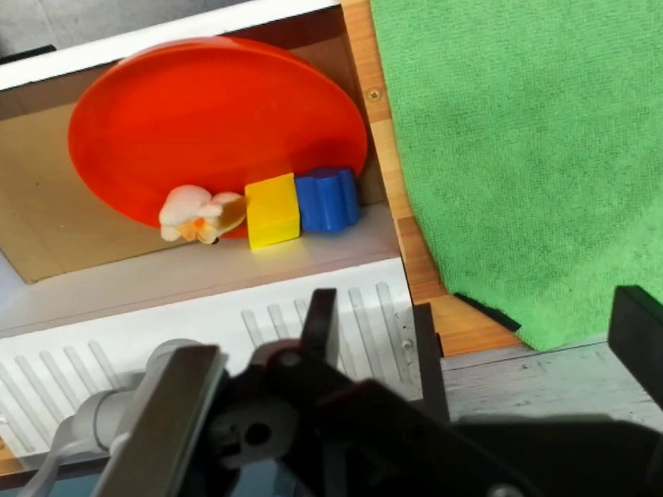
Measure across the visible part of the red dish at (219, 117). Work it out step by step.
Actual size ≈ 17.1 cm
Opposite edges: (71, 158), (340, 89)
Size in pixels = √((340 - 71)² + (158 - 89)²) = 278 px
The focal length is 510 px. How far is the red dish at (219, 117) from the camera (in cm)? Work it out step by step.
Distance from the camera = focal length · actual size / size in pixels = 510 · 17.1 / 278 = 31.4 cm
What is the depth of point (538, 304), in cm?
35.6
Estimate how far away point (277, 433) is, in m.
0.101
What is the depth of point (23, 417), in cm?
38.1
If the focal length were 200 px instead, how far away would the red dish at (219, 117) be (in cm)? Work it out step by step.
Distance from the camera = focal length · actual size / size in pixels = 200 · 17.1 / 278 = 12.3 cm
